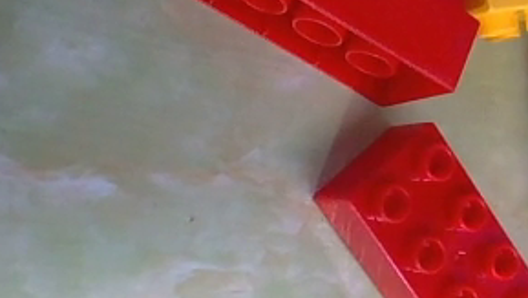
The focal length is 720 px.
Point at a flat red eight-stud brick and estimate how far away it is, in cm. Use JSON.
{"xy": [437, 255], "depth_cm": 17.8}
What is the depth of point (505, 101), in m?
0.211
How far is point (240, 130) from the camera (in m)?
0.184
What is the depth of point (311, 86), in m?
0.190
